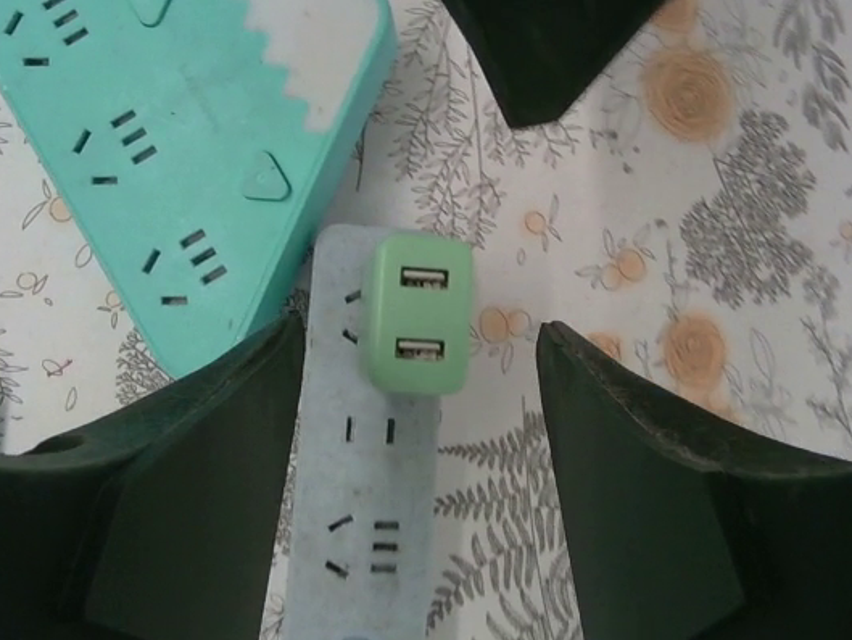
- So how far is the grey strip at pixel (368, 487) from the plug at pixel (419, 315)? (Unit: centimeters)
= 7.0
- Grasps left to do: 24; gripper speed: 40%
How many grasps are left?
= 24 grasps
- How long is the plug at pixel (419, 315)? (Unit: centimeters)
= 4.0
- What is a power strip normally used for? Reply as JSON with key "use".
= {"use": "supplying power to several electrical devices"}
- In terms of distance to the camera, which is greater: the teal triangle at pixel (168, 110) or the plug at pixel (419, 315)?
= teal triangle
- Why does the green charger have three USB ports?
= It has two USB ports, not three.
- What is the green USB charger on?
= The green USB charger is on the pale grey power strip.
